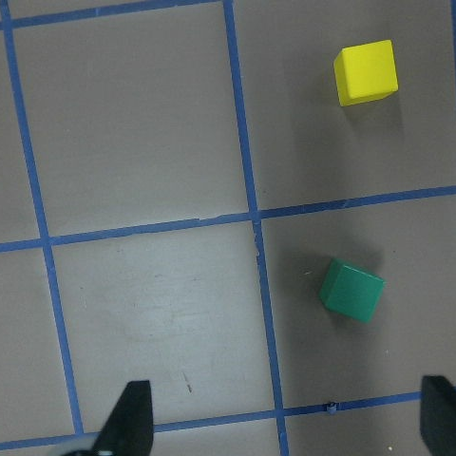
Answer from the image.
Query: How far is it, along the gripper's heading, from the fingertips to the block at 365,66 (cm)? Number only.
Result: 29.5
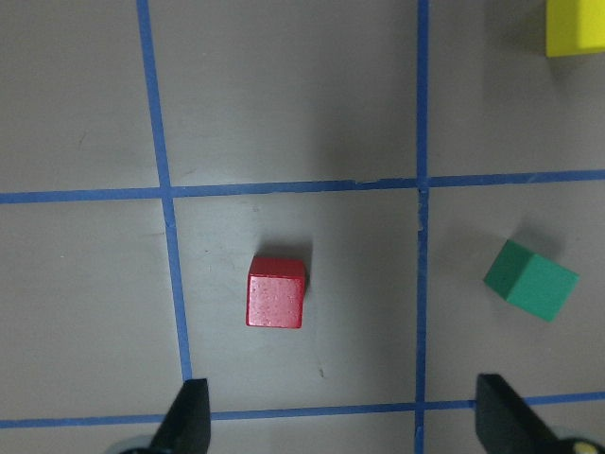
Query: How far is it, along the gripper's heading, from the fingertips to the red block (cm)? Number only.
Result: 21.6
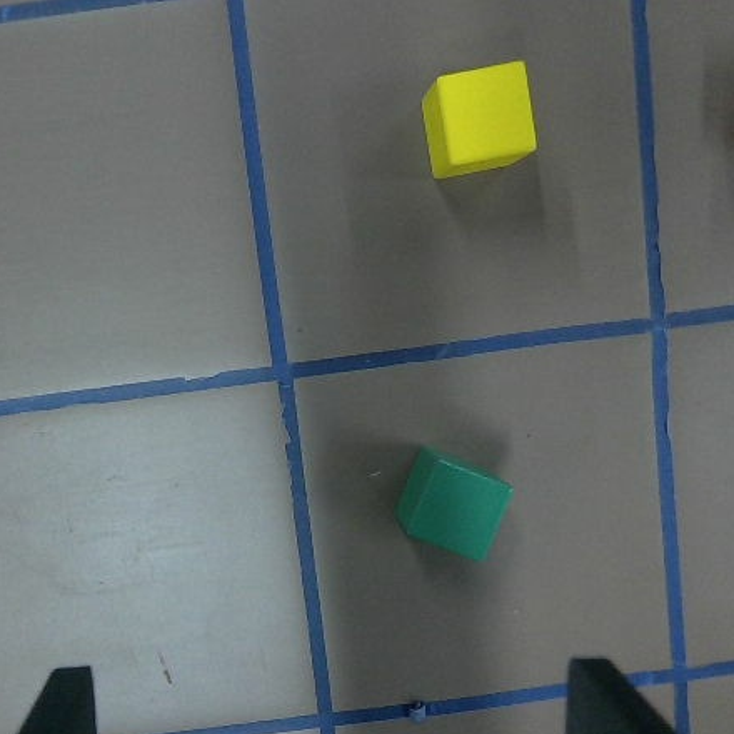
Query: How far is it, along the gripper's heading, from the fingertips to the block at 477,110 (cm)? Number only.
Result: 29.2
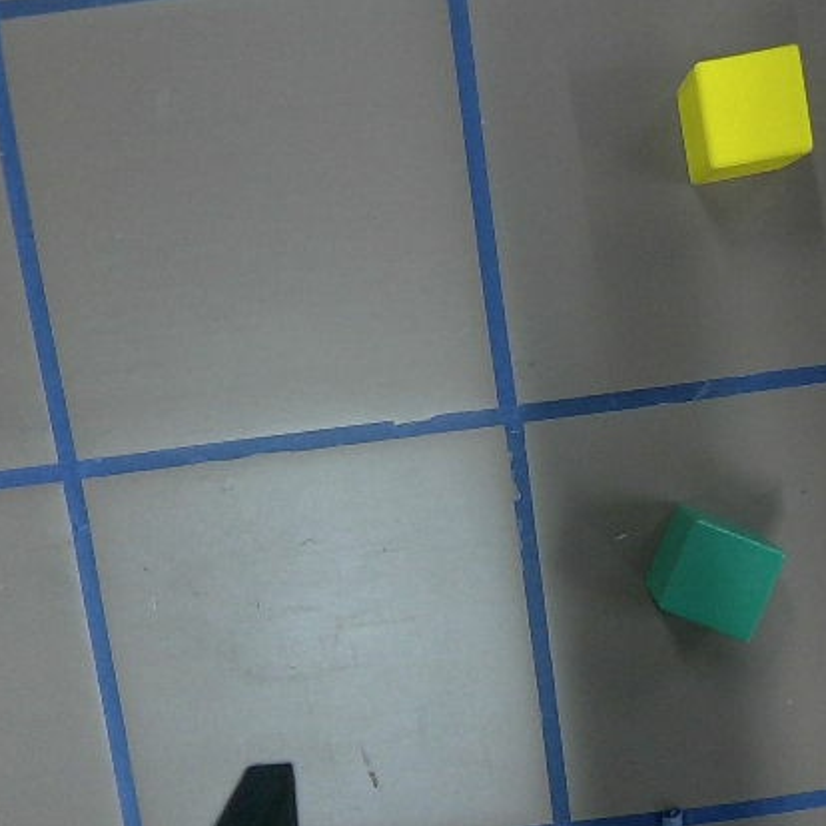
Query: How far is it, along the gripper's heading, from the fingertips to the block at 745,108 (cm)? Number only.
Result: 29.3
